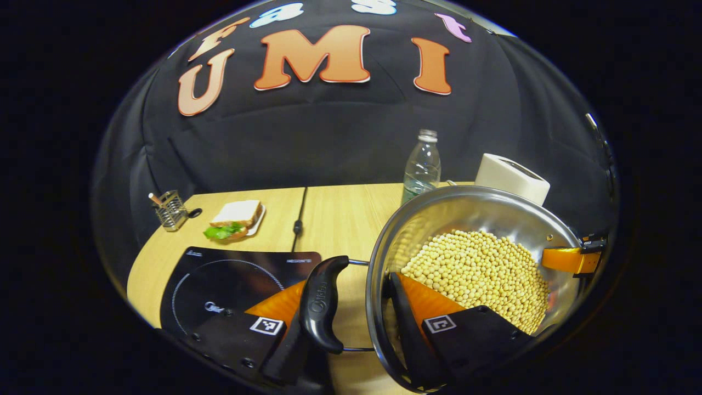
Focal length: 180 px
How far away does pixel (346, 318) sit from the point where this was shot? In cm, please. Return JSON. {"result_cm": 17.8}
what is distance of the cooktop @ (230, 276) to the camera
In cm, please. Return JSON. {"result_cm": 17.7}
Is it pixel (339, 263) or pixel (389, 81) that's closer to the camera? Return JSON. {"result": "pixel (339, 263)"}
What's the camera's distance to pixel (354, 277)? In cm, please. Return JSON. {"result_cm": 24.3}
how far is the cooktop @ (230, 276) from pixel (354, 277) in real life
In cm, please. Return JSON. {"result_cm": 18.4}
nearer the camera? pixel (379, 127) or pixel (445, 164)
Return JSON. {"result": "pixel (379, 127)"}
